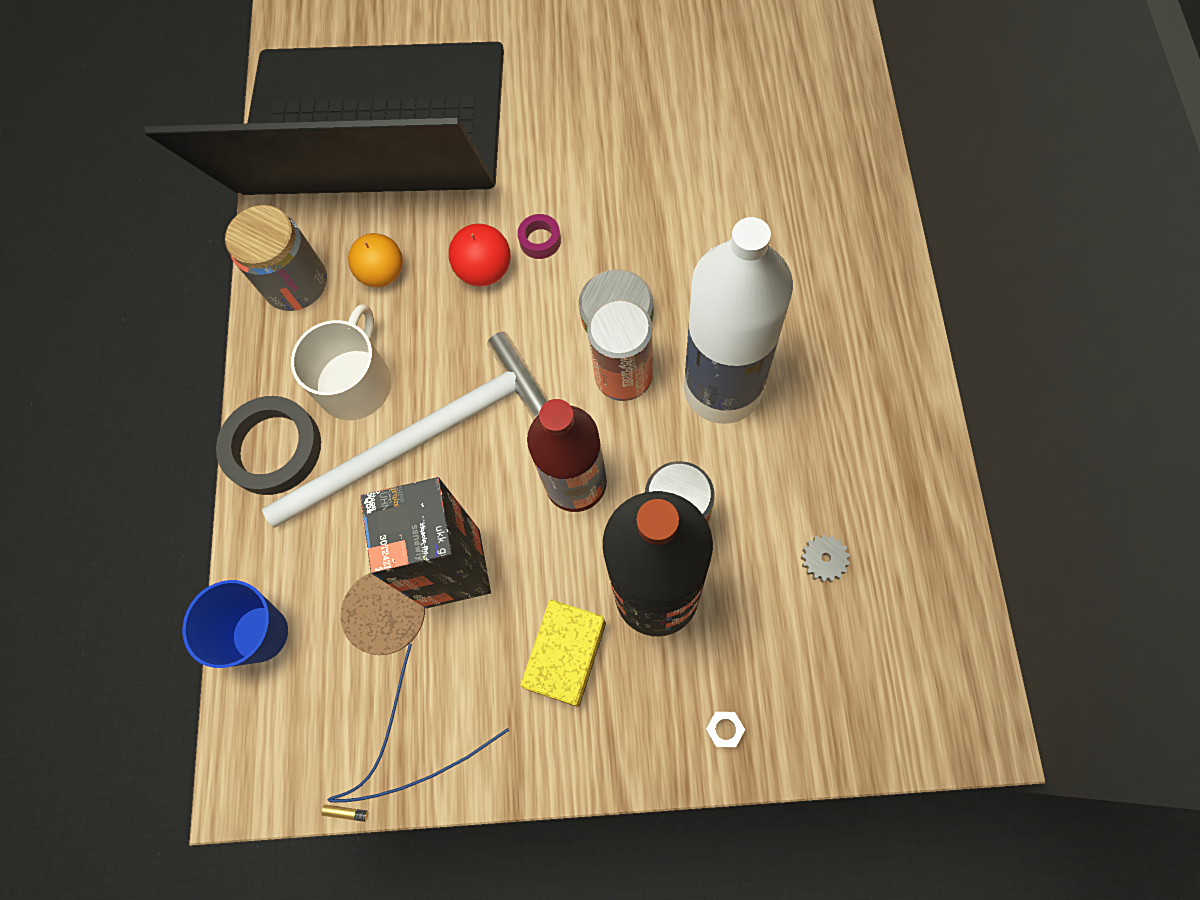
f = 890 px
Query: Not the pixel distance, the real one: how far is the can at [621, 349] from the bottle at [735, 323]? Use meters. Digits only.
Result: 0.157
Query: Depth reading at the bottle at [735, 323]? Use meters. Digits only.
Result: 0.760
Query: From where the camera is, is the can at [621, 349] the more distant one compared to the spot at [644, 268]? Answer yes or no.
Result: no
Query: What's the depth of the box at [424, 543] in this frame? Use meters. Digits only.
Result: 0.757
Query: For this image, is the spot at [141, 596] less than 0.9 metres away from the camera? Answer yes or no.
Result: no
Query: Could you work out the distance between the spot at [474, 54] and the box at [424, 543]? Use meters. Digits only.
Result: 0.717
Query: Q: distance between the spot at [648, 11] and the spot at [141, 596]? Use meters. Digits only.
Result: 1.345
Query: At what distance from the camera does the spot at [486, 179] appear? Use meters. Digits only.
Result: 1.063
